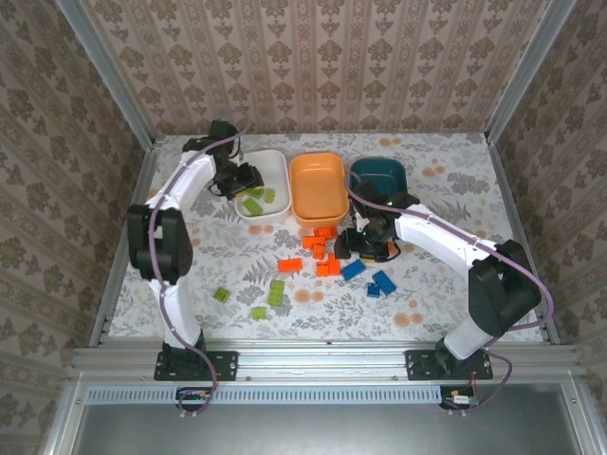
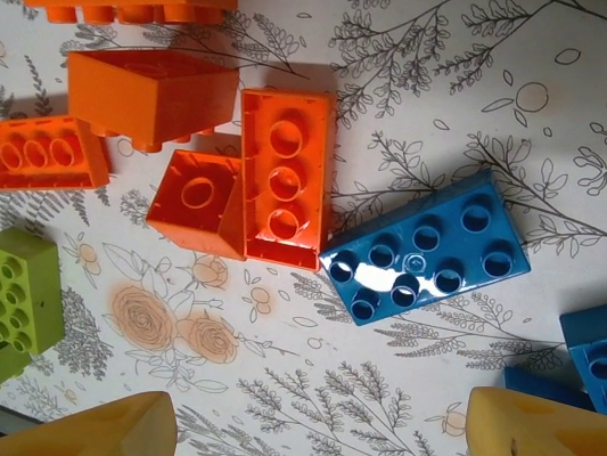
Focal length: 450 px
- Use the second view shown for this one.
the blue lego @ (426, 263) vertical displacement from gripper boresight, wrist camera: 0.3 centimetres up
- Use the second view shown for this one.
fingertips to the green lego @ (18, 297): 20.1 centimetres
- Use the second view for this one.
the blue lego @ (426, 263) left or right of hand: right
